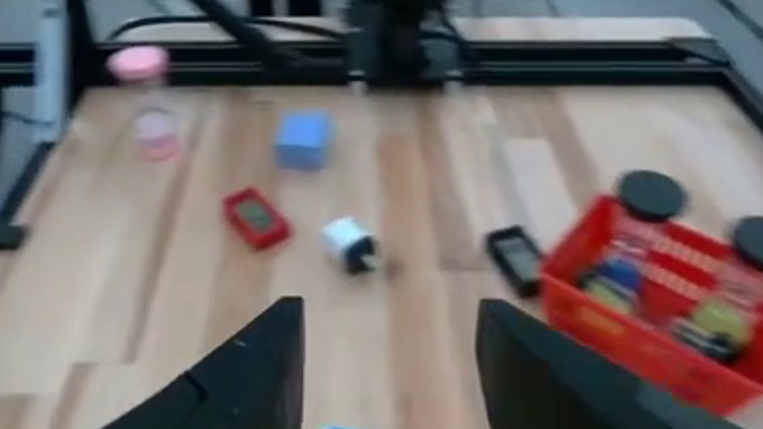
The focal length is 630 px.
If the black cap at (648,192) and the small blue block at (304,134) were both pushed rightward across the camera's view, which of the black cap at (648,192) or the small blue block at (304,134) would be in the lead?
=> the black cap
If a robot misplaced the black cap at (648,192) onto the small blue block at (304,134)'s location, which direction in the image fixes it, left or right?
=> right
